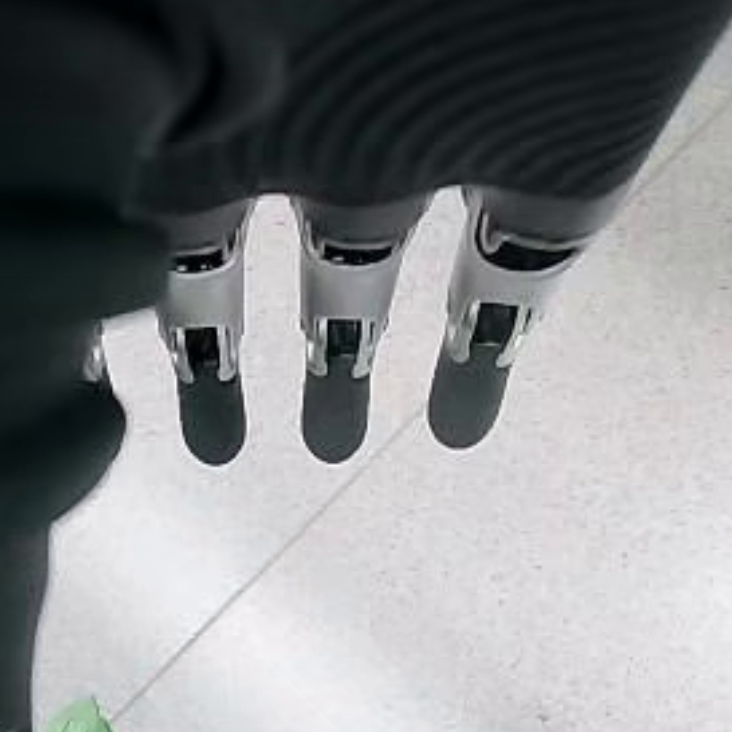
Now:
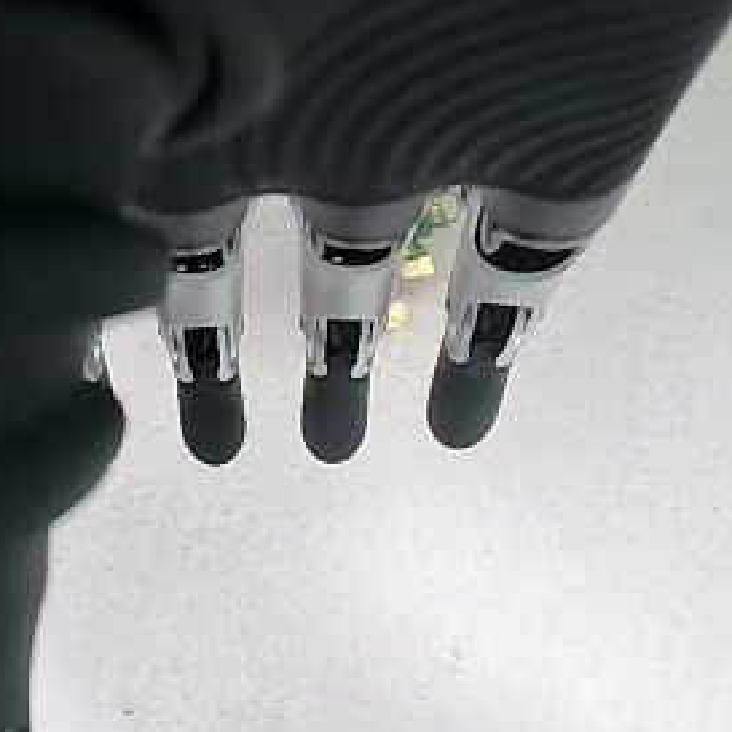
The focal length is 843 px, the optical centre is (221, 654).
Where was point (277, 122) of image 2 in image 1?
on the gripper
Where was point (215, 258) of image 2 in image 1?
on the gripper
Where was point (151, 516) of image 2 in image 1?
[606, 518]
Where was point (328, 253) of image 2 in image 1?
on the gripper
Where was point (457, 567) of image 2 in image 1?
out of view
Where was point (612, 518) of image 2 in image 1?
out of view
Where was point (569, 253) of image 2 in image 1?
on the gripper
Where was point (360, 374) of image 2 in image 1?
on the gripper
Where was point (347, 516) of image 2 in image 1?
out of view
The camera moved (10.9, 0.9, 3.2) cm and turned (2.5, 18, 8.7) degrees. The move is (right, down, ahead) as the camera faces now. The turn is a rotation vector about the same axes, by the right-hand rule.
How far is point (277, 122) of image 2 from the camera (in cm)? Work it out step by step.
Same point in image 1: it moves with the camera, so can't triangulate
Depth ≈ 7.7 cm
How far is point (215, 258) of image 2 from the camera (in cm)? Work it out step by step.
Same point in image 1: it moves with the camera, so can't triangulate
Depth ≈ 14.4 cm
